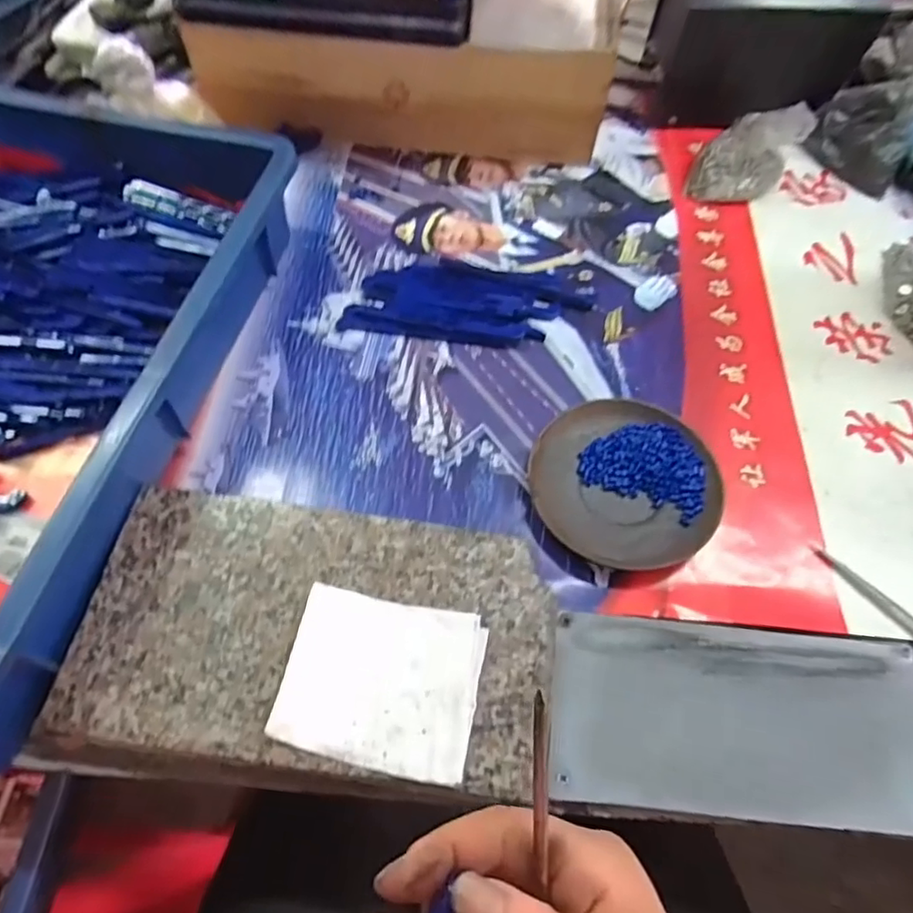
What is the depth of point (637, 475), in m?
0.378
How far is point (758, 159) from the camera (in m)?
0.482
